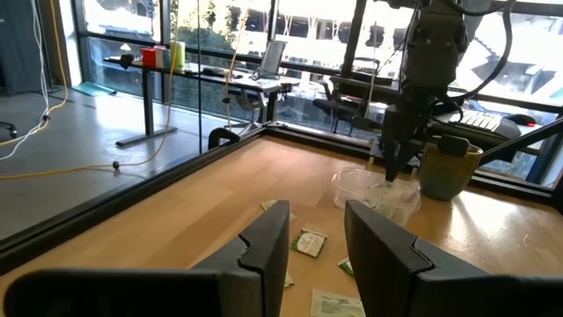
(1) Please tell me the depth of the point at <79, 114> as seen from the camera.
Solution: 3154 millimeters
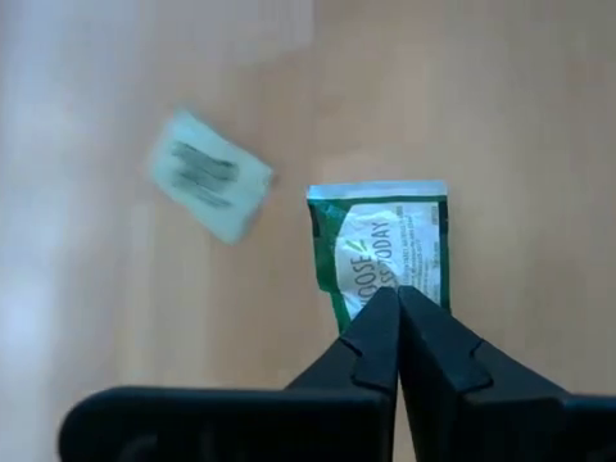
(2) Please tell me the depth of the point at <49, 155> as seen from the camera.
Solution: 231 millimeters
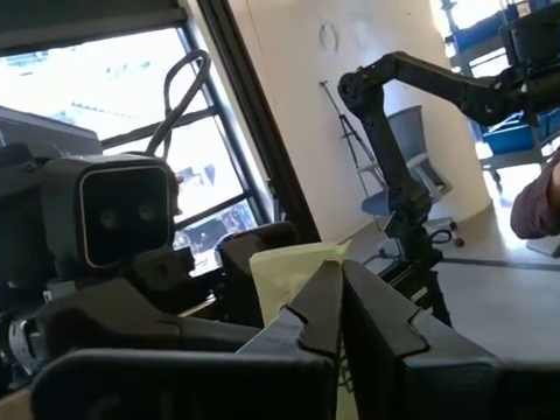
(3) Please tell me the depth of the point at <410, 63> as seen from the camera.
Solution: 623 millimeters
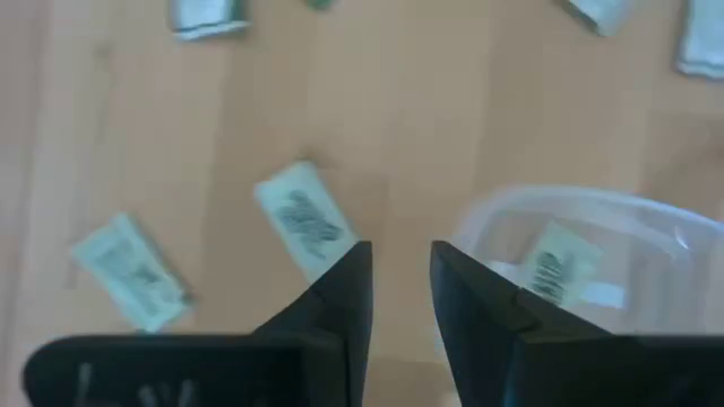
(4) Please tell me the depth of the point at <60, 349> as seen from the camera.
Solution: 34 millimeters
